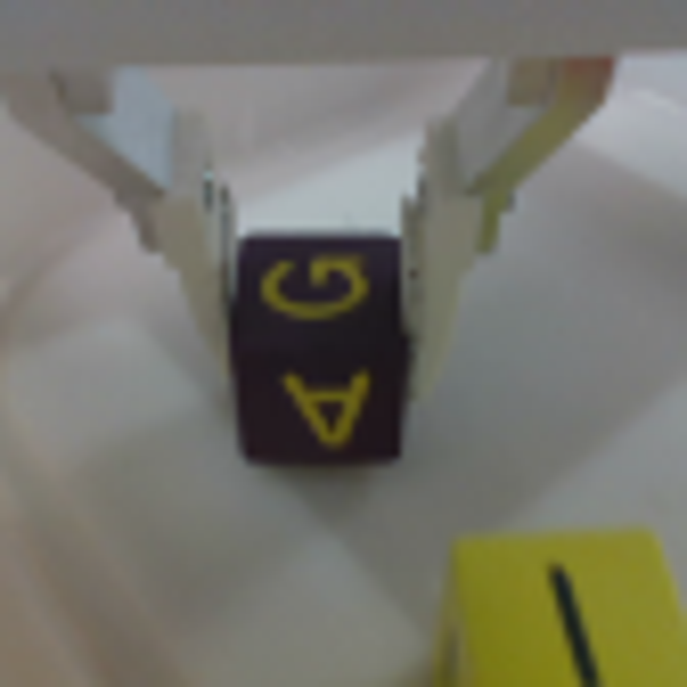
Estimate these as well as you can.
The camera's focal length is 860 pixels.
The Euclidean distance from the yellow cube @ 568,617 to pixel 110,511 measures 10 centimeters.
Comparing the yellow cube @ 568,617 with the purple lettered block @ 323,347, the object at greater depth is the purple lettered block.
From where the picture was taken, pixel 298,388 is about 17 centimeters away.
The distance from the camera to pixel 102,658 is 16 centimeters.
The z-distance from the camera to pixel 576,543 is 15 centimeters.
